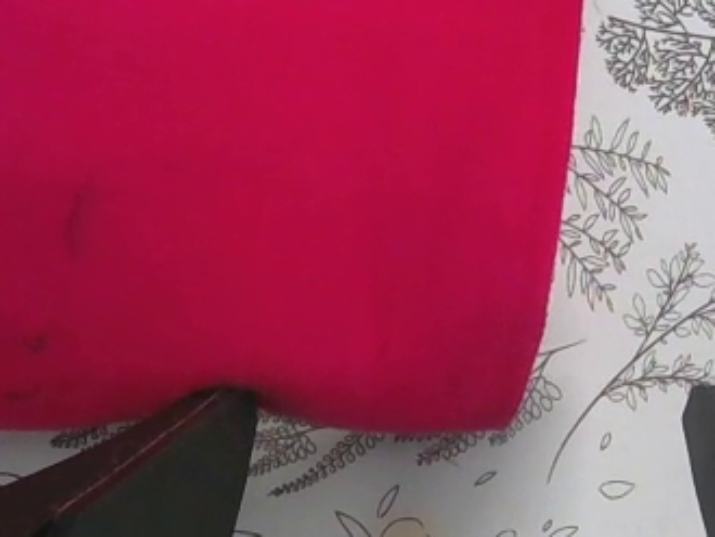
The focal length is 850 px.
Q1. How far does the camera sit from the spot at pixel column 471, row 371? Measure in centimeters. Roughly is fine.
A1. The range from the camera to the spot at pixel column 471, row 371 is 16 centimeters.

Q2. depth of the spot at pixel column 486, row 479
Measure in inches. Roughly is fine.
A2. The distance from the camera to the spot at pixel column 486, row 479 is 7 inches.

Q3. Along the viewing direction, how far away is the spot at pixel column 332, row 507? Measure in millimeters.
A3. The depth of the spot at pixel column 332, row 507 is 162 millimeters.

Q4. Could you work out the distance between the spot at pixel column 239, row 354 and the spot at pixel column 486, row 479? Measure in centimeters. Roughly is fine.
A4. distance from the spot at pixel column 239, row 354 to the spot at pixel column 486, row 479 is roughly 6 centimeters

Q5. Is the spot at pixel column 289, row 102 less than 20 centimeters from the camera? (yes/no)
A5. Yes

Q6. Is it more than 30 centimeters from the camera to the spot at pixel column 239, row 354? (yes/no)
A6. No

